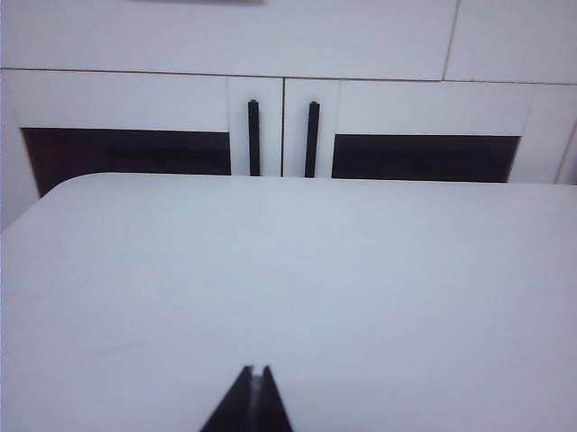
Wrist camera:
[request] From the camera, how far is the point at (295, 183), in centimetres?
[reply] It's 50.9 cm away.
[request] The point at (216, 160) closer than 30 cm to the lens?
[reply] no
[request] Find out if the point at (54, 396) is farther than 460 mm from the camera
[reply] no
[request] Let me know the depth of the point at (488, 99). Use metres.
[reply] Its depth is about 0.537 m.
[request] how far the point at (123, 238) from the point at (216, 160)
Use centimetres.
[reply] Looks like 20.5 cm.
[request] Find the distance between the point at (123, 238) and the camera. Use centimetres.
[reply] Roughly 38.0 cm.
